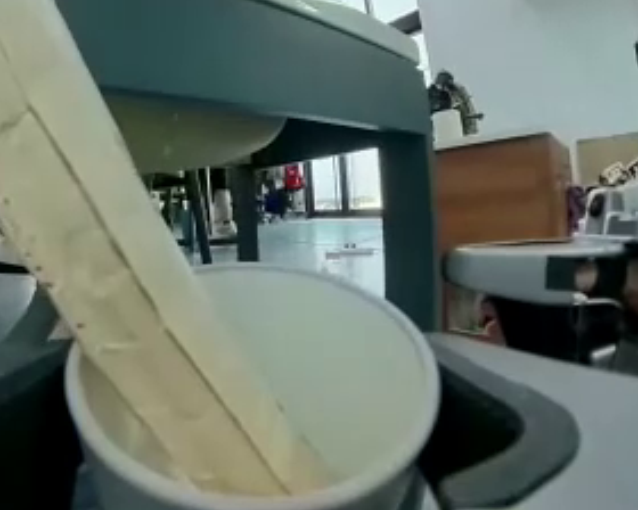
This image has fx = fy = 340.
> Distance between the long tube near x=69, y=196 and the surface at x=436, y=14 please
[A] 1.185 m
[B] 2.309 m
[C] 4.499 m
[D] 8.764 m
C
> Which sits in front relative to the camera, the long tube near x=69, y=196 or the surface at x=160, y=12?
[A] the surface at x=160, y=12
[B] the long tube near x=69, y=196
B
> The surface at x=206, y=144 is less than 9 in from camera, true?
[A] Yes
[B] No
B
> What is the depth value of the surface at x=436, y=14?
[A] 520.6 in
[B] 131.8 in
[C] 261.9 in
B
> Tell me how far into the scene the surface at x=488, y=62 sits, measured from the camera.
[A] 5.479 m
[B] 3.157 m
B
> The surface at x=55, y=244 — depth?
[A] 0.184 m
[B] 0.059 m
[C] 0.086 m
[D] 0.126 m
B
